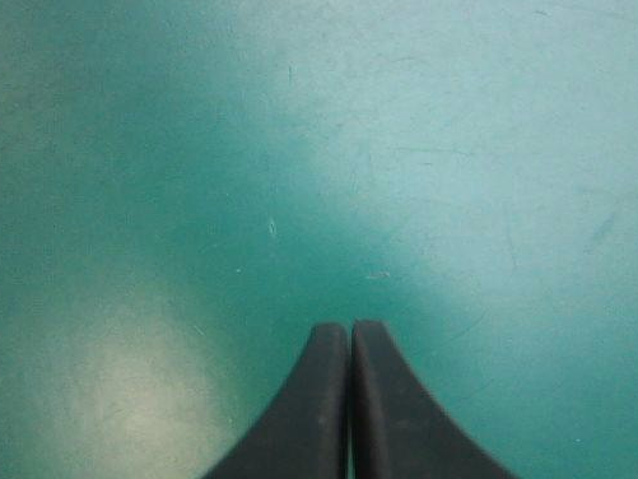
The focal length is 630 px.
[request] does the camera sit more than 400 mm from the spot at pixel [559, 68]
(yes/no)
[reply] No
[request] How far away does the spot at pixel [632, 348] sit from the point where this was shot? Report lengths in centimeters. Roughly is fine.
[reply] Around 27 cm
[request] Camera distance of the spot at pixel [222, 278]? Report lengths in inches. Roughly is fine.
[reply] Around 11 in
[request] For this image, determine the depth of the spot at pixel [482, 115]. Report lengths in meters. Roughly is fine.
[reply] Around 0.27 m
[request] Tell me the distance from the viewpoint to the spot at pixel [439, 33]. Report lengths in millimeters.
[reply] Around 275 mm
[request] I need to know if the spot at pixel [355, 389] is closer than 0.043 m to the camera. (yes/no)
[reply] No
